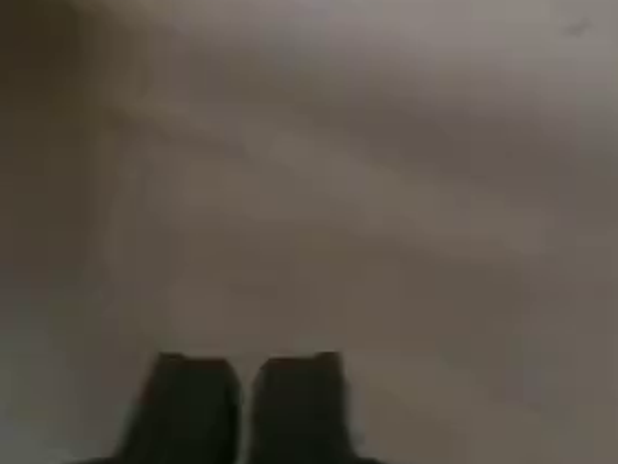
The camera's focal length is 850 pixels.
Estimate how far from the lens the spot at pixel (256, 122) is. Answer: 40.2 cm
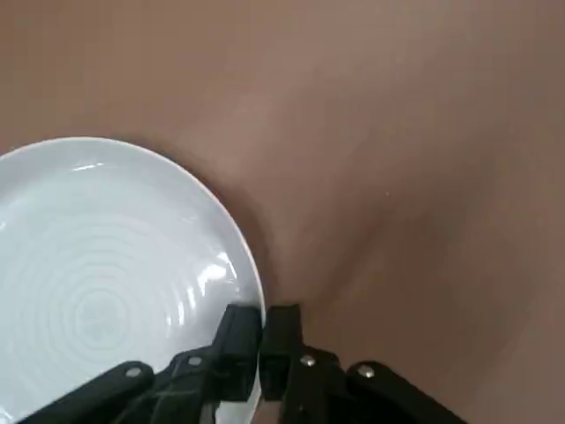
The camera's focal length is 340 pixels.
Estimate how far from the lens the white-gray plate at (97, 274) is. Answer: 16.4 cm
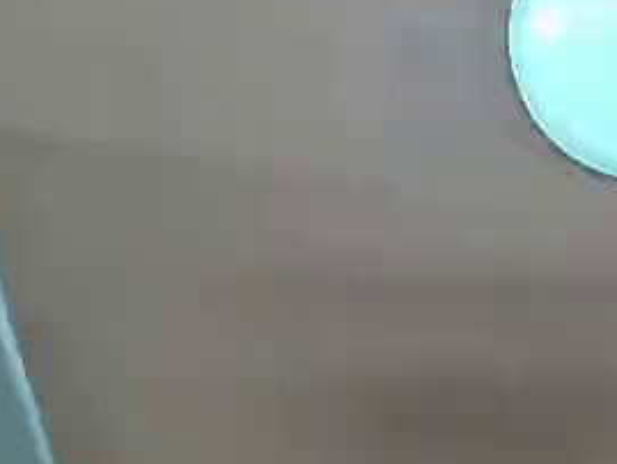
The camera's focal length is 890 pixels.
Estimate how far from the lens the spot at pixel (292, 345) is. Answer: 61.8 cm
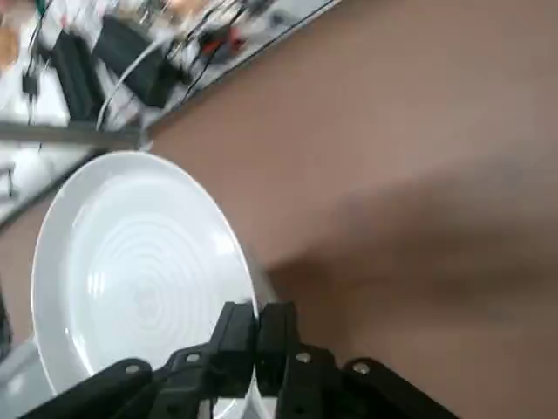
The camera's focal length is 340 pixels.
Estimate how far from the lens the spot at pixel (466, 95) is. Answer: 43.7 cm
